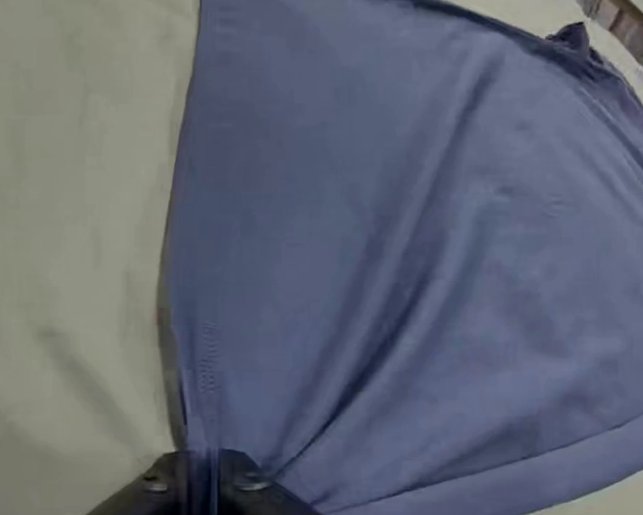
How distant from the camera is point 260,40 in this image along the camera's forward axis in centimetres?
24.9

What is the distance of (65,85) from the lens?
0.181 metres

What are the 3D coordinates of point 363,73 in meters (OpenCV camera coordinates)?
(0.036, -0.128, 0.264)

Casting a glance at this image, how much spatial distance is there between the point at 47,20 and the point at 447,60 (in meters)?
0.324

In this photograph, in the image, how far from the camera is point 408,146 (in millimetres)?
256

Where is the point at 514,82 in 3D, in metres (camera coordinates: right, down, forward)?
(0.195, -0.163, 0.340)

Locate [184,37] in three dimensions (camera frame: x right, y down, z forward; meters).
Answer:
(-0.084, -0.155, 0.235)

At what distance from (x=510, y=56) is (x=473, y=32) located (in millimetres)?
46

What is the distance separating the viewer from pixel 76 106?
177 mm

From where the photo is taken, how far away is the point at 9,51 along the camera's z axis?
0.607 ft

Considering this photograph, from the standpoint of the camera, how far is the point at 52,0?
232 mm

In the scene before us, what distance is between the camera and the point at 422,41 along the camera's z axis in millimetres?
314

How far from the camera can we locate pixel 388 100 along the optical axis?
261 millimetres

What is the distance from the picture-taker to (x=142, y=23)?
233 millimetres
